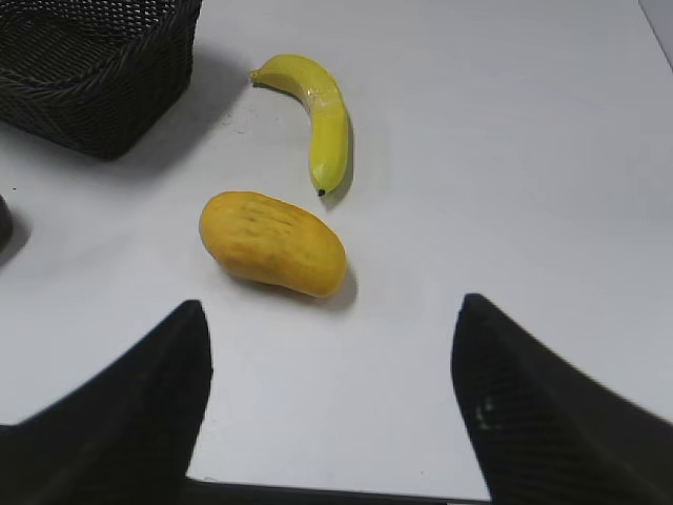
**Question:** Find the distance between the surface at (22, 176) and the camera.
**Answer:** ~45.5 cm

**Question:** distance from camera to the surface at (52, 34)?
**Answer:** ~56.4 cm

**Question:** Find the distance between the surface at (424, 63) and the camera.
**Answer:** ~53.6 cm

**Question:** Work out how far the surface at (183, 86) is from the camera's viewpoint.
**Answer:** ~50.5 cm

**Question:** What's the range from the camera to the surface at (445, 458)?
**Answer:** ~31.3 cm

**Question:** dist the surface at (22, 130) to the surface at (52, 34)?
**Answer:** ~14.5 cm

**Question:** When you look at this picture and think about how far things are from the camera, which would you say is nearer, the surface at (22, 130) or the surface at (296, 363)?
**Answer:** The surface at (296, 363)

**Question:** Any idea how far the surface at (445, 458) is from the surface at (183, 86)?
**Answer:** ~40.1 cm

